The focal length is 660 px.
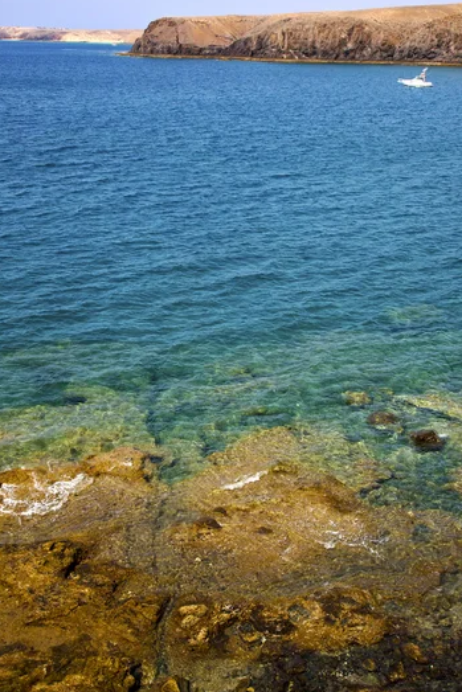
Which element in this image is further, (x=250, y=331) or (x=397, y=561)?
(x=250, y=331)

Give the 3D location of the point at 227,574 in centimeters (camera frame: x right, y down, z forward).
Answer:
(-9, 528, 1522)

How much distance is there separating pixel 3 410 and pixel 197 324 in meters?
9.86

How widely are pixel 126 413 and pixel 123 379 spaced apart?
104 inches

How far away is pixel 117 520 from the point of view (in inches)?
681

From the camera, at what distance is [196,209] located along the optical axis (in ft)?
147

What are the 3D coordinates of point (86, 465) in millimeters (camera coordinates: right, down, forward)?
(-4315, 3563, 19793)

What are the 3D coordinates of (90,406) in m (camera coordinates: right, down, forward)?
(-4.94, 2.14, 23.30)

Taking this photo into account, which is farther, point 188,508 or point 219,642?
point 188,508

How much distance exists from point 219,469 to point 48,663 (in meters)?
8.11

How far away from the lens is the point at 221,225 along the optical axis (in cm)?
4201

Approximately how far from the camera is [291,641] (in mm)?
13353

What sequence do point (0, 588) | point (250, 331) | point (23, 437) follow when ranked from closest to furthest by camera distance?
point (0, 588), point (23, 437), point (250, 331)

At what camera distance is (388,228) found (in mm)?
42344

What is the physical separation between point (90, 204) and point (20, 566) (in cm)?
3365

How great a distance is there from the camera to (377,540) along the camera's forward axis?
16.6 m

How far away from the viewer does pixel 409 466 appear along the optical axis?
19.9 metres

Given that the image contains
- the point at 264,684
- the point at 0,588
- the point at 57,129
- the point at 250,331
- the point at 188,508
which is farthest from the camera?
the point at 57,129

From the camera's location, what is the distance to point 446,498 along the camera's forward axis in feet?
60.5

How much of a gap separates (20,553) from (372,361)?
15.8m

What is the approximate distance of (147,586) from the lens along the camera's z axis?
14.9 metres

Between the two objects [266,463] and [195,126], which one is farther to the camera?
[195,126]

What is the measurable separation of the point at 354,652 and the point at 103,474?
908cm
